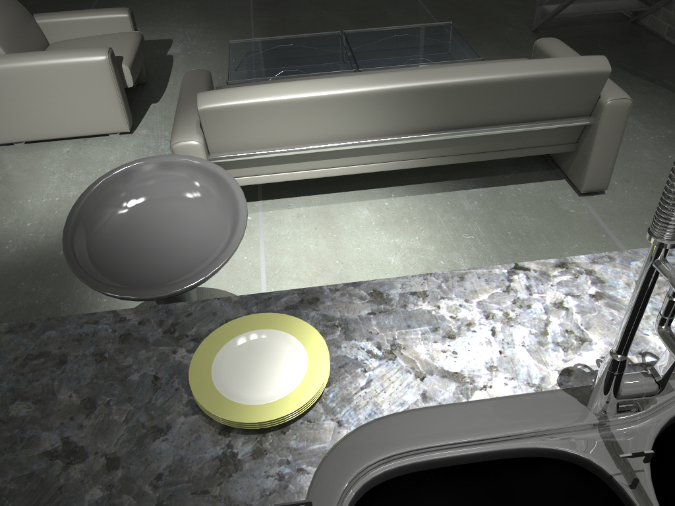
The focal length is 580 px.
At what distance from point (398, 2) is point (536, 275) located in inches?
205

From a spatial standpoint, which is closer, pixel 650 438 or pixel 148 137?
pixel 650 438

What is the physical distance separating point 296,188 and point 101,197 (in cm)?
167

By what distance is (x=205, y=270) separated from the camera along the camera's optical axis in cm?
137

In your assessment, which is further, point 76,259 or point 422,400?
point 76,259

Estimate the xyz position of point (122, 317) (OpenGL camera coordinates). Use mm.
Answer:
(-381, -115, -1036)

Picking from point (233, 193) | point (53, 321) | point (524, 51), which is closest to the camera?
point (53, 321)

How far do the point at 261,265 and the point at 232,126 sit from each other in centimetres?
63

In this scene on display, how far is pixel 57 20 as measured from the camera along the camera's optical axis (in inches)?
156

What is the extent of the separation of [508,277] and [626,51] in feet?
13.7

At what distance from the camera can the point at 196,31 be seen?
5.23m

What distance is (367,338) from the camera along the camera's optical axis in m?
0.97

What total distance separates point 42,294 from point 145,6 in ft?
14.2

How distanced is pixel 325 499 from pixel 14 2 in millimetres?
4175

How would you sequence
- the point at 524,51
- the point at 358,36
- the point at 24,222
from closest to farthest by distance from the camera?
the point at 24,222 → the point at 358,36 → the point at 524,51

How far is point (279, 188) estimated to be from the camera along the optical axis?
10.4 feet

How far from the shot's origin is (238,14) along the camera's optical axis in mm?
5571

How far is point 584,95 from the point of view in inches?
104

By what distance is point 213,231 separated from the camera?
1513 mm

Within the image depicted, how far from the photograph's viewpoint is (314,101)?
96.8 inches

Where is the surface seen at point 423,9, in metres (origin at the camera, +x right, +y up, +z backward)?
(0.80, 2.27, -5.45)

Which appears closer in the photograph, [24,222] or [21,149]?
[24,222]

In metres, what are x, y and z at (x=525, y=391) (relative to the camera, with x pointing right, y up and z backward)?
(0.28, -0.21, -0.88)
